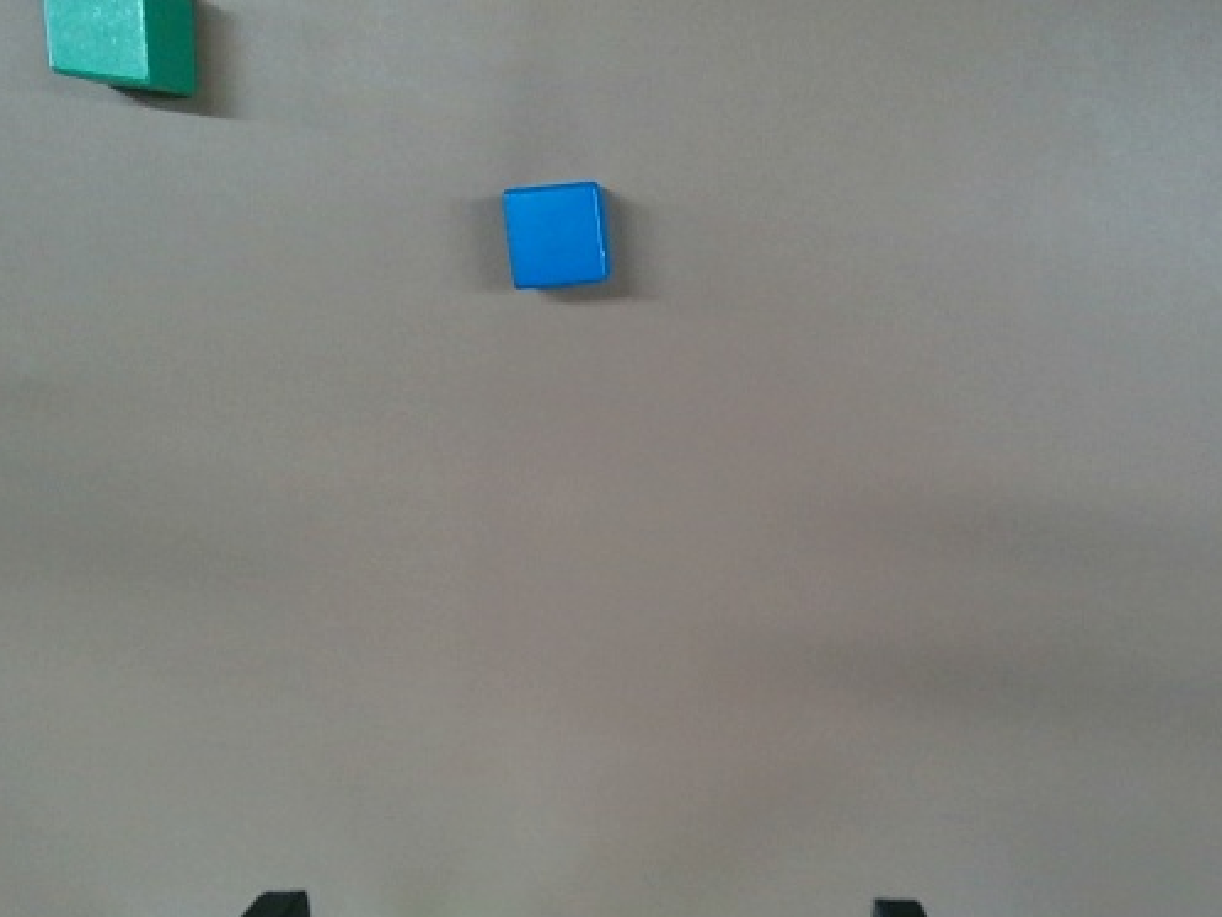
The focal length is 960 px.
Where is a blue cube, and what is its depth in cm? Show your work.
Location: (556, 239)
Opposite edges: (506, 240), (607, 231)
Size in the image = √((607 - 506)² + (240 - 231)²) = 101 px
Physical size ≈ 5.2 cm
Distance = focal length · physical size / size in the image = 960 · 5.2 / 101 = 49.4 cm
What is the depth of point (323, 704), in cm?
63.8
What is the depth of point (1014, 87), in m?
0.513
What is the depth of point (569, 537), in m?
0.599
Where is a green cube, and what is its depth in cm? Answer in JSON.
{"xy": [114, 30], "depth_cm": 45.7}
